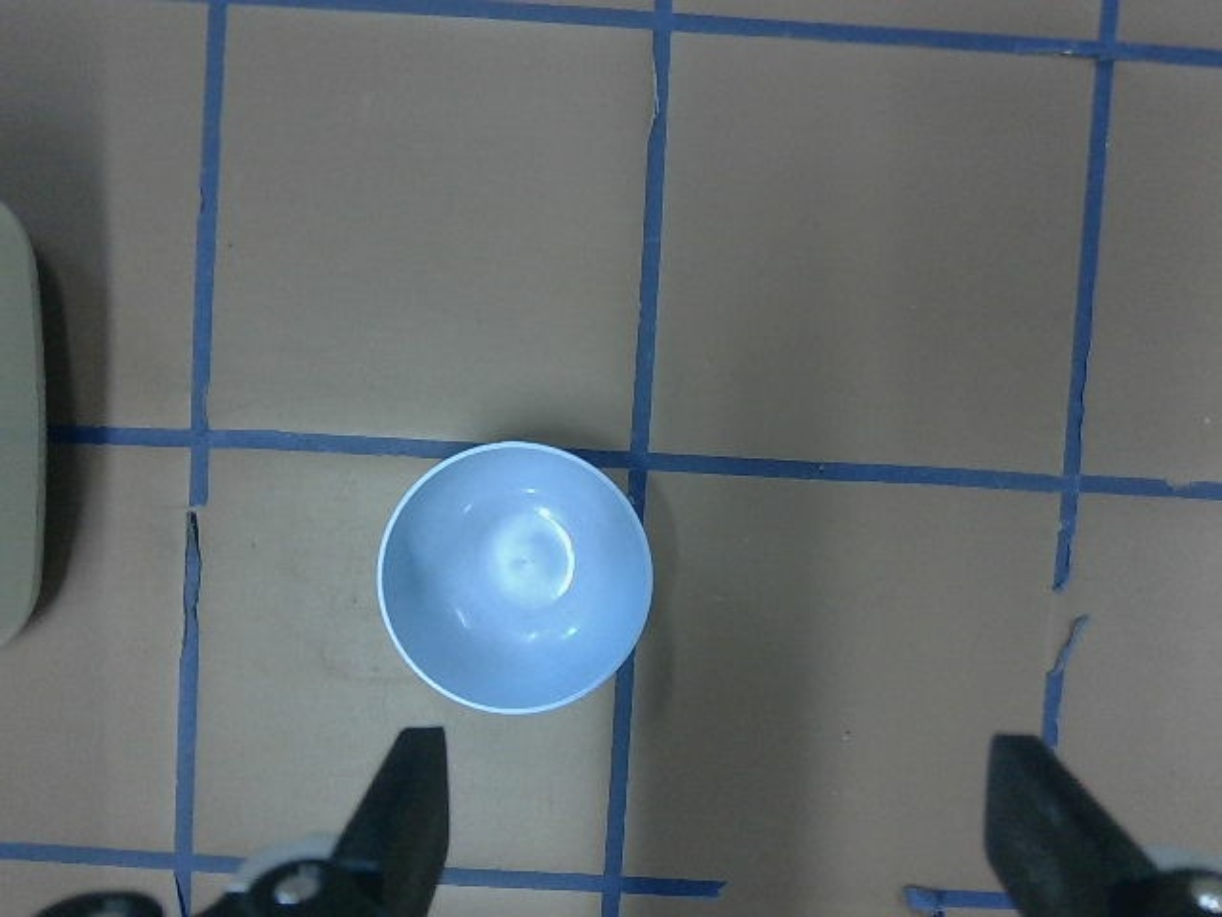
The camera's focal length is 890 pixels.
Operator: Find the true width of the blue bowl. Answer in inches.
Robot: 5.4
